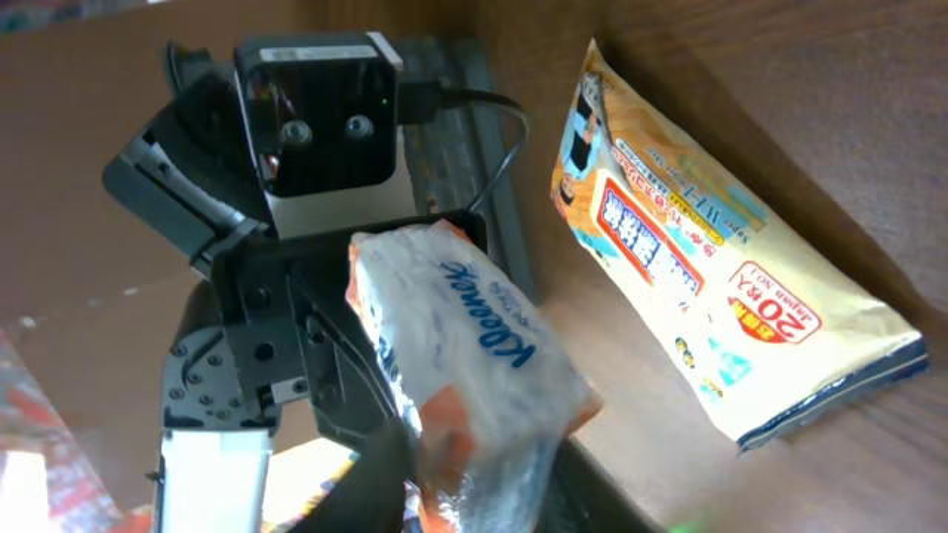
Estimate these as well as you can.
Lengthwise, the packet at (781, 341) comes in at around 21 cm.
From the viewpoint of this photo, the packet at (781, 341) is 22 cm away.
